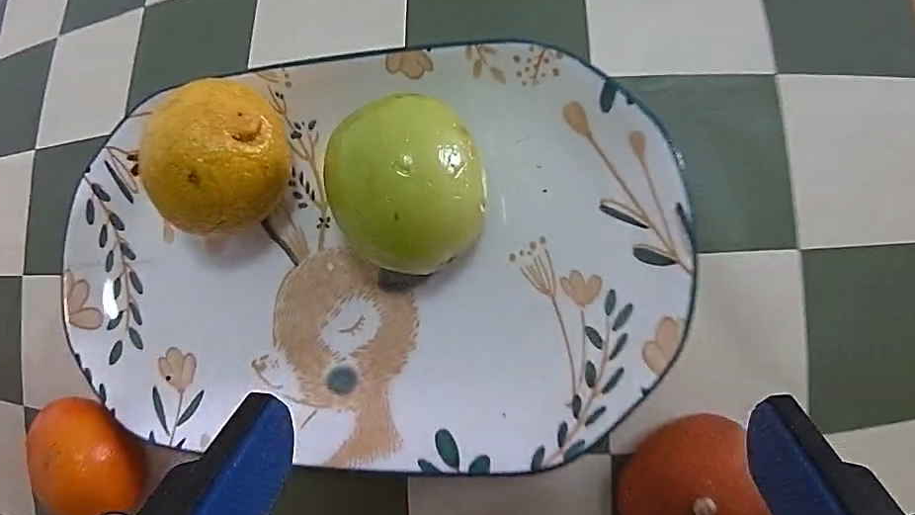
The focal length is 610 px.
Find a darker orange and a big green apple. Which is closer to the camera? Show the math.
Darker orange: pixel (691, 491), depth ~ 16.4 cm
Big green apple: pixel (406, 182), depth ~ 18.4 cm
Comparison: 16.4 < 18.4
Closer: darker orange
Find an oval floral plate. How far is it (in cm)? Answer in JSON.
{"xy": [602, 254], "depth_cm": 21.8}
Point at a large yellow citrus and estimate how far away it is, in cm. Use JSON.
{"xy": [218, 157], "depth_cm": 18.7}
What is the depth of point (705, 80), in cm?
23.4
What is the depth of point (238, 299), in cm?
23.3
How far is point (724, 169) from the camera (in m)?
0.228
